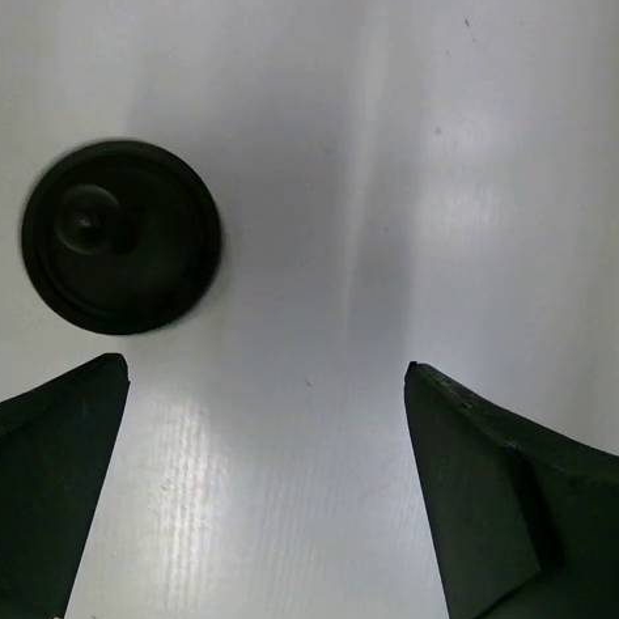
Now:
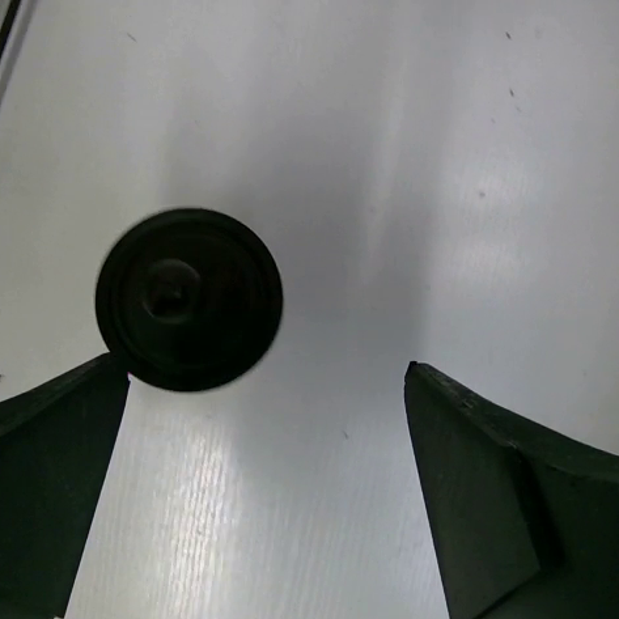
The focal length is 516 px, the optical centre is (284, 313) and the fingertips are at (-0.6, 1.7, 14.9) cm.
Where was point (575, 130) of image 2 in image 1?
[533, 61]
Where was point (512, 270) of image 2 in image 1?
[482, 215]
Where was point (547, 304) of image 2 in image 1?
[512, 245]
